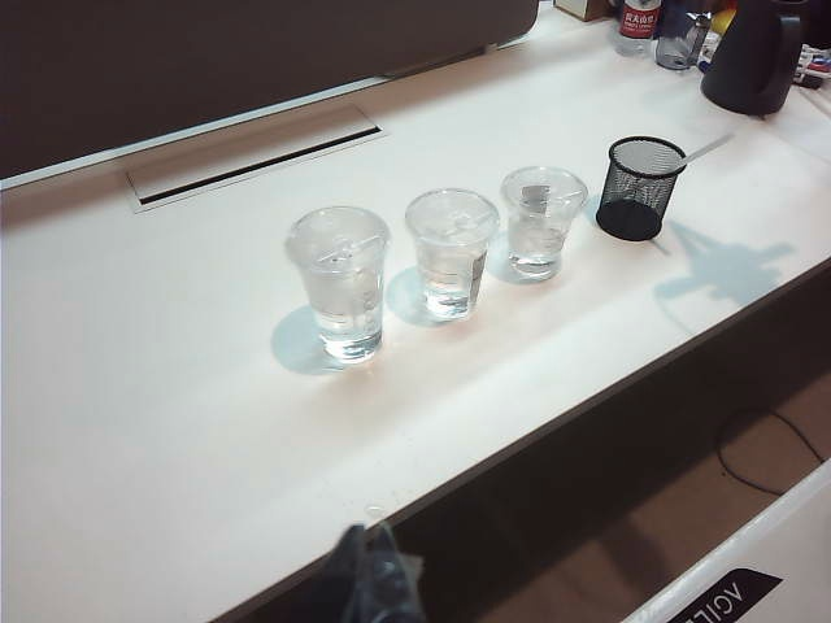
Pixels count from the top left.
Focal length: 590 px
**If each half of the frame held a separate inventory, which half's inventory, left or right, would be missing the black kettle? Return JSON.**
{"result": "left"}

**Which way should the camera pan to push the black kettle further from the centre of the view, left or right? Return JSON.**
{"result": "left"}

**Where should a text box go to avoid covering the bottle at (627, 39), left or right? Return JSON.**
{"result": "left"}

